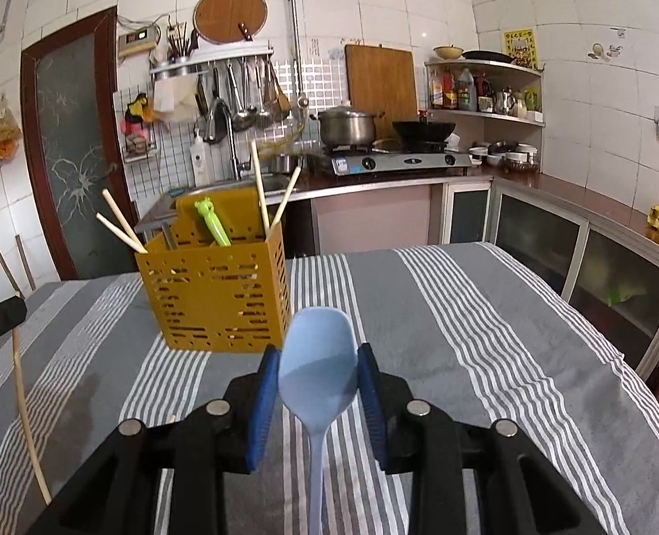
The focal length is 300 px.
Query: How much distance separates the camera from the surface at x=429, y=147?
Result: Roughly 125.7 centimeters.
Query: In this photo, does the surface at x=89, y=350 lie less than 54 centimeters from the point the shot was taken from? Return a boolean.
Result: True
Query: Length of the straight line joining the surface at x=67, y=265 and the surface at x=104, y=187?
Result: Roughly 54.2 centimeters.
